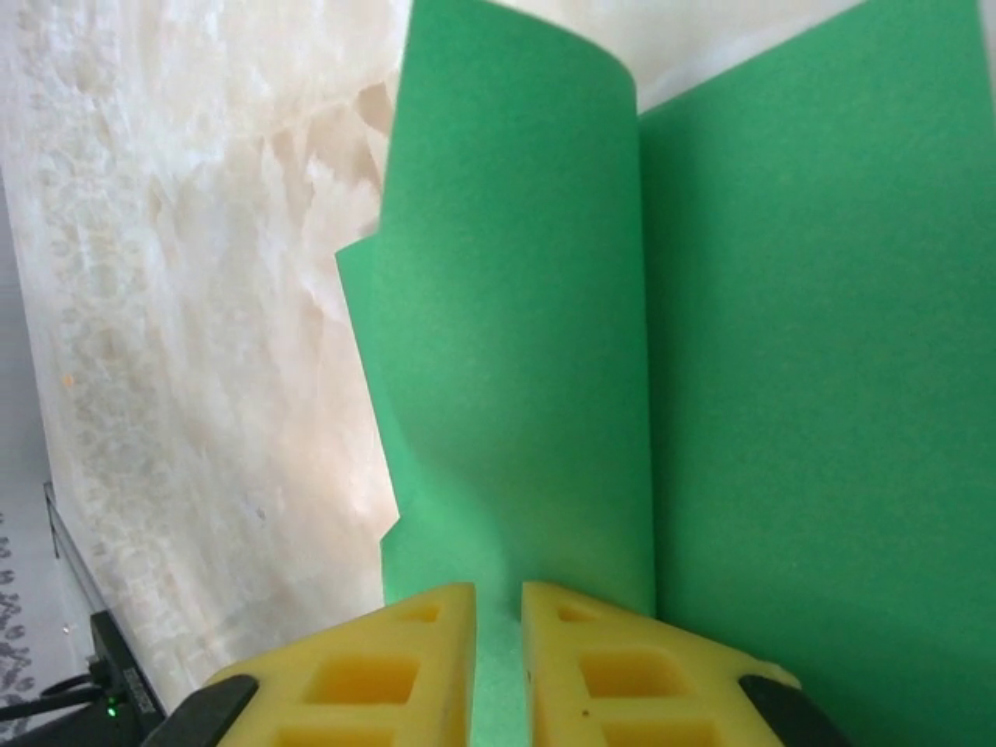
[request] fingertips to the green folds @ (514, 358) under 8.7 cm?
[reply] yes
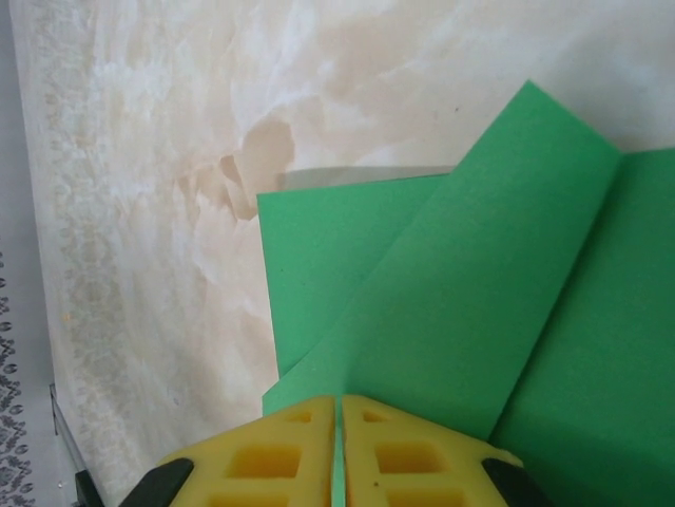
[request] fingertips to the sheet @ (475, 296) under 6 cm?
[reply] yes
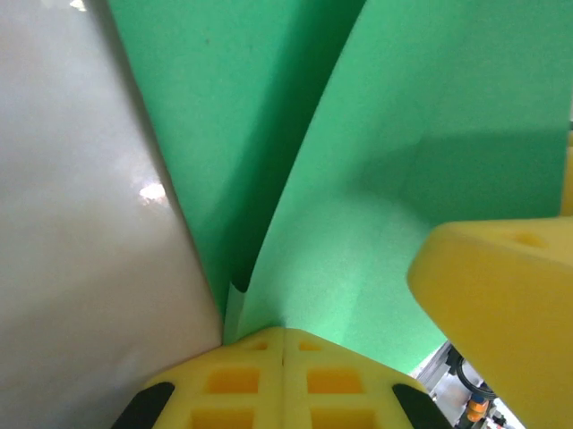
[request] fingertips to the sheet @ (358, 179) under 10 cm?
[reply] yes
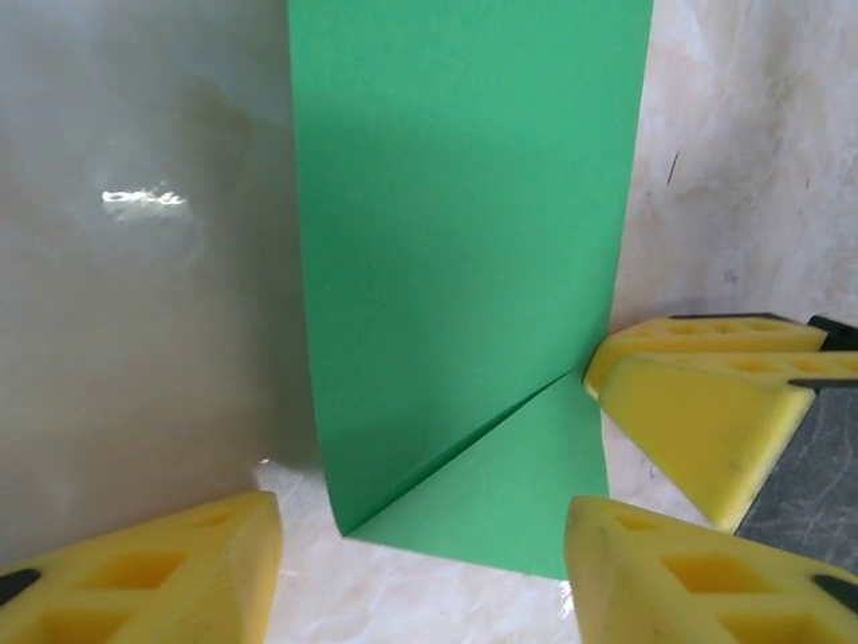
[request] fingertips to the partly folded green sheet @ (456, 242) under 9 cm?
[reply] yes
